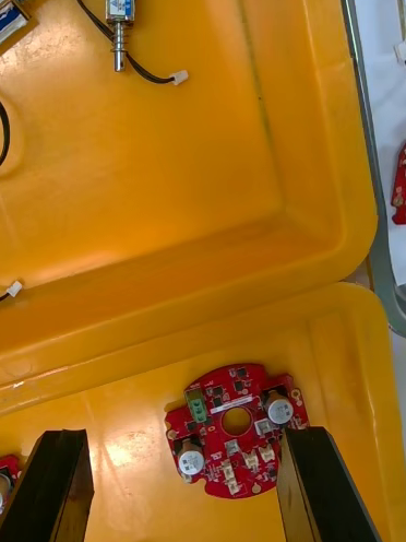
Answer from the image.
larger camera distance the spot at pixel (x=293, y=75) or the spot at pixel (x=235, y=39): spot at pixel (x=235, y=39)
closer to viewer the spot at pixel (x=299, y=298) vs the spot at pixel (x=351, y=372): spot at pixel (x=299, y=298)
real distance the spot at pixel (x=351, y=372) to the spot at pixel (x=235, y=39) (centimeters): 18.7
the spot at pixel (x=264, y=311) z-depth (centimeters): 20.0
